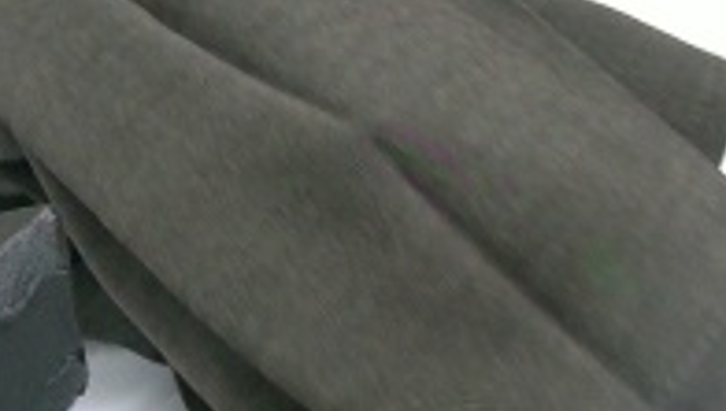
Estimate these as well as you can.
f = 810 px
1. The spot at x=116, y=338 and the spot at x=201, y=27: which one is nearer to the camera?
The spot at x=201, y=27
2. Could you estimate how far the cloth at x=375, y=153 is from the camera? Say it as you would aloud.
Twelve centimetres
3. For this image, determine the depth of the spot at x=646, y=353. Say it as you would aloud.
Twelve centimetres
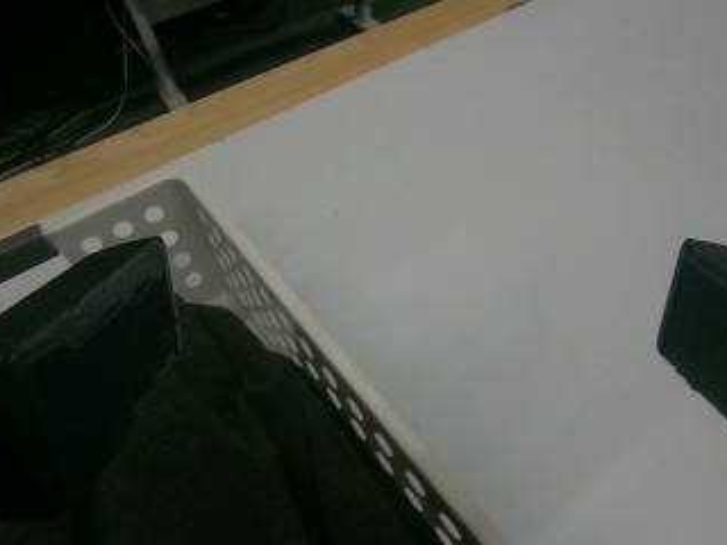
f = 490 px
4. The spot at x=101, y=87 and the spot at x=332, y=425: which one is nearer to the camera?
The spot at x=332, y=425
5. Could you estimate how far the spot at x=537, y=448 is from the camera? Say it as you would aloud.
Twenty-two centimetres
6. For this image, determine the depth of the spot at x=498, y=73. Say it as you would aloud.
Forty-two centimetres
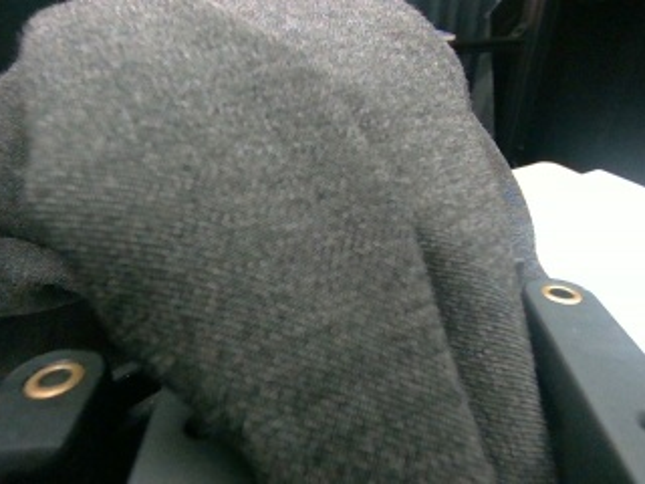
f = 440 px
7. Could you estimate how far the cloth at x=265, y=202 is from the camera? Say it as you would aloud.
Six centimetres
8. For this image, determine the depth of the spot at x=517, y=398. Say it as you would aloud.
Six centimetres
